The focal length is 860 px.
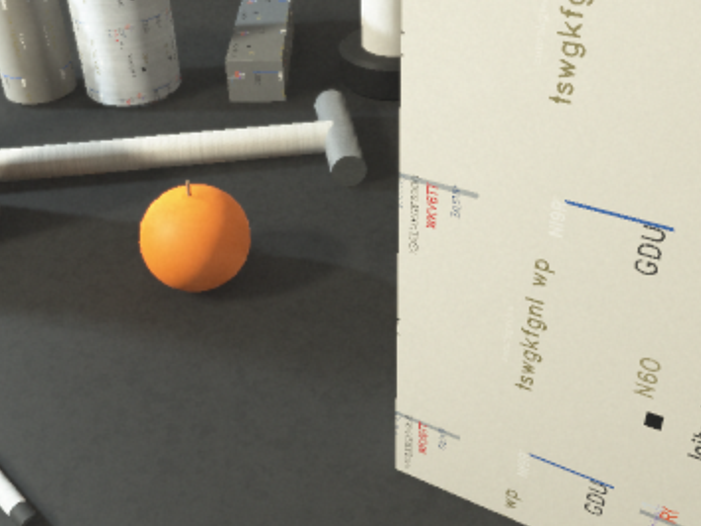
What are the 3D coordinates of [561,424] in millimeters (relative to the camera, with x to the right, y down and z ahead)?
(87, 66, 362)

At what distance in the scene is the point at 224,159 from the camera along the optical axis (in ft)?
2.19

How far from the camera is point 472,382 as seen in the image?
14.77 inches

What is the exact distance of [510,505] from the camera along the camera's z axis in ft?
1.34

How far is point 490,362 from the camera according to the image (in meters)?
0.36

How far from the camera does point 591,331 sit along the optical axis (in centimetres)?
32.8

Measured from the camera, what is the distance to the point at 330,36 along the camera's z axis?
87.3cm

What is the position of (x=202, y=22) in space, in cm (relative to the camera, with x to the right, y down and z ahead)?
(-16.0, -25.9, 91.1)

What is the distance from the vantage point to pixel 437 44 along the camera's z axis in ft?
0.96

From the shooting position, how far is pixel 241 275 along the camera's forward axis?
1.846 feet

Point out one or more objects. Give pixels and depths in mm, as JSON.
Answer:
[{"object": "box", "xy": [686, 190], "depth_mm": 277}, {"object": "jar", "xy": [121, 12], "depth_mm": 696}]
